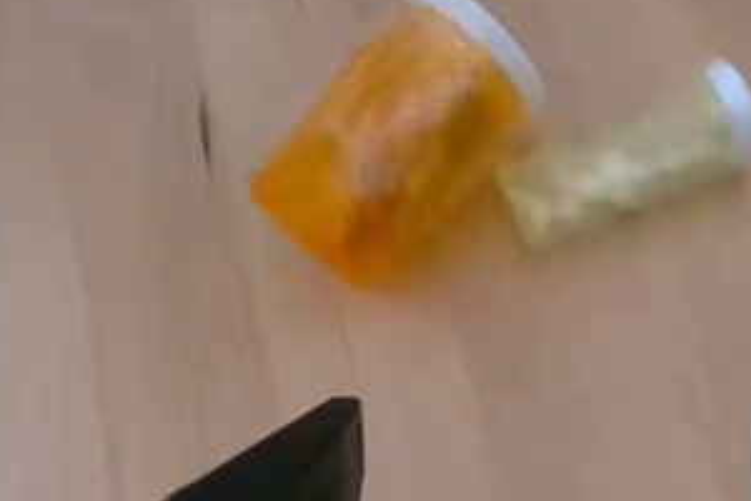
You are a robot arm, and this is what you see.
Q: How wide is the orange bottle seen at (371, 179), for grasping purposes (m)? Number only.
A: 0.042
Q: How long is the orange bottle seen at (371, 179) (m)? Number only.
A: 0.067
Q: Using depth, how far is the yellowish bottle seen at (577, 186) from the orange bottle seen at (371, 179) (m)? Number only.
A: 0.056
